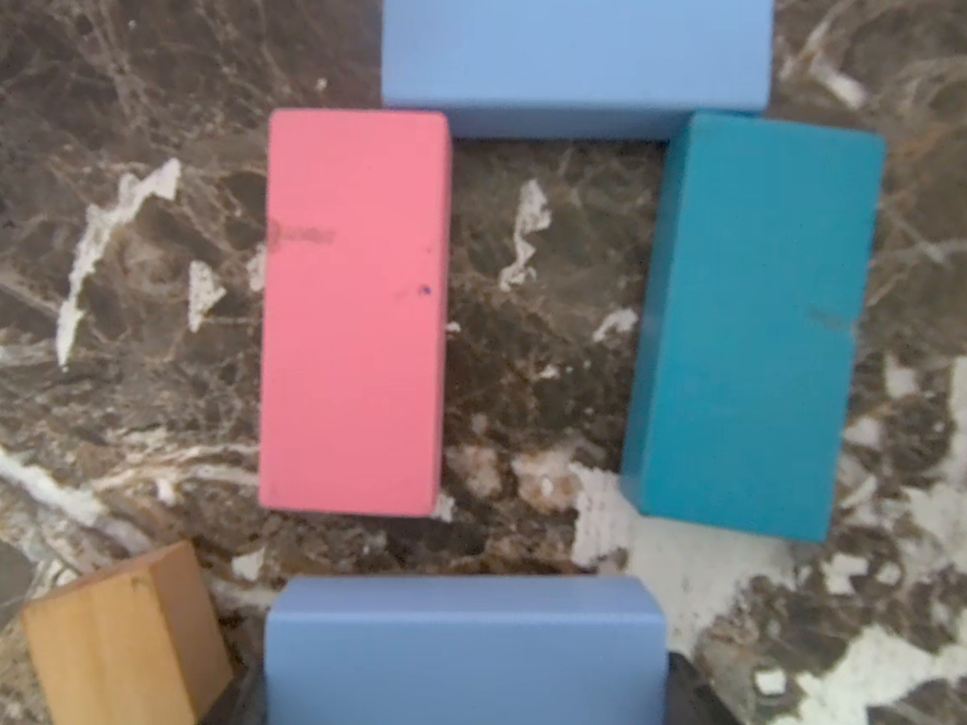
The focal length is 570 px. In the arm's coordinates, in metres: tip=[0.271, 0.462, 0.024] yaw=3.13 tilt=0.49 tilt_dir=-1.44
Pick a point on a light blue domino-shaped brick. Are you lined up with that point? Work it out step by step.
Light blue domino-shaped brick: at (589, 23)
Where the gripper would land: (466, 688)
Gap right in the image ≈ 0.019 m
Gap up in the image ≈ 0.100 m
Image right, in the arm's axes = (cos(yaw), sin(yaw)) = (cos(3.13), sin(3.13)) = (-1.000, 0.012)
Image up, in the arm's axes = (-sin(yaw), cos(yaw)) = (-0.012, -1.000)
Move = gap right * image right + gap up * image up = 0.019 * (-1.000, 0.012) + 0.100 * (-0.012, -1.000) = (-0.020, -0.100) m
Target = tip + move = (0.271, 0.462) + (-0.020, -0.100) = (0.251, 0.362) m
Distance to move = sqrt((-0.020)^2 + (-0.100)^2) = 0.102 m
Lined up (within 0.02 m)? 0.102 >= 0.02, so no
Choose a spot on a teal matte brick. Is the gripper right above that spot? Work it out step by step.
Teal matte brick: at (768, 194)
Where the gripper would land: (466, 688)
Gap right in the image ≈ 0.047 m
Gap up in the image ≈ 0.076 m
Image right, in the arm's axes = (cos(yaw), sin(yaw)) = (cos(3.13), sin(3.13)) = (-1.000, 0.012)
Image up, in the arm's axes = (-sin(yaw), cos(yaw)) = (-0.012, -1.000)
Move = gap right * image right + gap up * image up = 0.047 * (-1.000, 0.012) + 0.076 * (-0.012, -1.000) = (-0.048, -0.075) m
Target = tip + move = (0.271, 0.462) + (-0.048, -0.075) = (0.223, 0.387) m
Distance to move = sqrt((-0.048)^2 + (-0.075)^2) = 0.089 m
Lined up (within 0.02 m)? 0.089 >= 0.02, so no
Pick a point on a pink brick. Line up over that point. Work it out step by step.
Pink brick: at (360, 169)
Where the gripper would land: (466, 688)
Gap right in the image ≈ -0.017 m
Gap up in the image ≈ 0.079 m
Image right, in the arm's axes = (cos(yaw), sin(yaw)) = (cos(3.13), sin(3.13)) = (-1.000, 0.012)
Image up, in the arm's axes = (-sin(yaw), cos(yaw)) = (-0.012, -1.000)
Move = gap right * image right + gap up * image up = -0.017 * (-1.000, 0.012) + 0.079 * (-0.012, -1.000) = (0.016, -0.079) m
Target = tip + move = (0.271, 0.462) + (0.016, -0.079) = (0.287, 0.383) m
Distance to move = sqrt(0.016^2 + (-0.079)^2) = 0.081 m
Lined up to begin with (within 0.02 m)? 0.081 >= 0.02, so no
